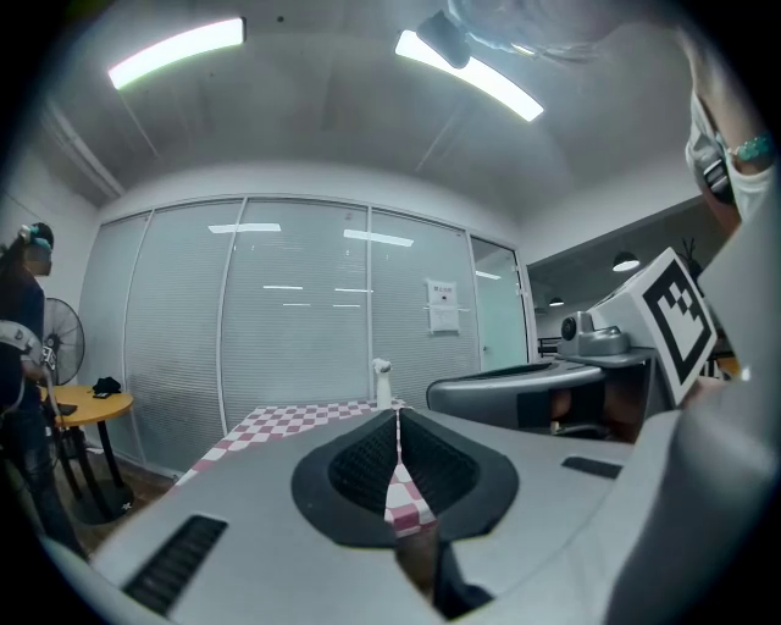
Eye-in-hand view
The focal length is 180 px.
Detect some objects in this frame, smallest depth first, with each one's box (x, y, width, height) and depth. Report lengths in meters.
1. white spray bottle: [372, 358, 20, 52]; 1.087 m
2. white paper sign: [430, 304, 30, 28]; 1.613 m
3. white paper sign: [427, 280, 31, 28]; 1.645 m

